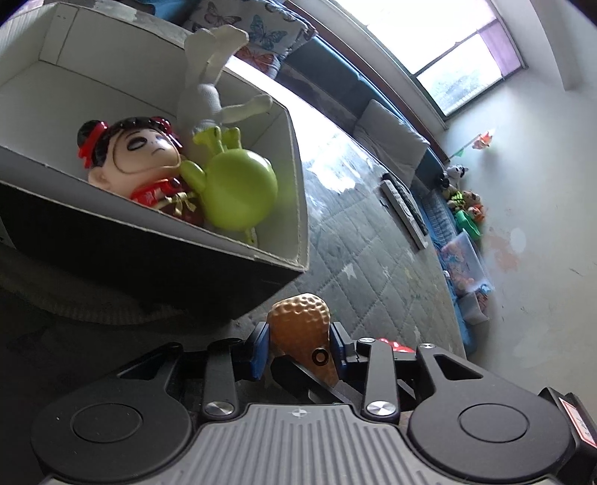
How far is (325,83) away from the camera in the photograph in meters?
1.529

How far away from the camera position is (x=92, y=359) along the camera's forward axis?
4.12 inches

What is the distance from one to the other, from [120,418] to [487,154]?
2.783m

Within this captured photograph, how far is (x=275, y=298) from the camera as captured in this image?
0.687 ft

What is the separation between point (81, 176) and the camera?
0.425 feet

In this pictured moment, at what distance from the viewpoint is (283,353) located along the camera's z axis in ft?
0.463

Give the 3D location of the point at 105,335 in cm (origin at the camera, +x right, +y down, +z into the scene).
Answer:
(-10.2, 3.8, 11.5)

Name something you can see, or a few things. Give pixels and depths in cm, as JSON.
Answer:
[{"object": "black-haired doll", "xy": [138, 157], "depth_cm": 11.7}, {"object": "flat case", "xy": [405, 208], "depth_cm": 51.7}, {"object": "white knitted rabbit", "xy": [209, 88], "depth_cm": 17.7}, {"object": "green frog toy", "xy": [238, 194], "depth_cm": 14.3}, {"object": "tan bumpy toy animal", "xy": [303, 335], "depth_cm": 14.1}]

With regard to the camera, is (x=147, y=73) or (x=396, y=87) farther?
(x=396, y=87)

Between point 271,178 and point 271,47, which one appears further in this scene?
point 271,47

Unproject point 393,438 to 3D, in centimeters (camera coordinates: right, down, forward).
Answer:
(2.1, 3.9, 5.0)

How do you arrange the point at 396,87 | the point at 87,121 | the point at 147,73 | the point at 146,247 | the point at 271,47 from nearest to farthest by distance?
the point at 146,247 → the point at 87,121 → the point at 147,73 → the point at 271,47 → the point at 396,87

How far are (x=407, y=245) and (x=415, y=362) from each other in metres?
0.421

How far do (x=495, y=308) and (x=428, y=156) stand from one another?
128.4cm

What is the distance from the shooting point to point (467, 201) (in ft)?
6.507

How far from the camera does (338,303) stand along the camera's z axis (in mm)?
259

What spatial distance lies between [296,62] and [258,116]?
5.259 ft

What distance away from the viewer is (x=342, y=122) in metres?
1.700
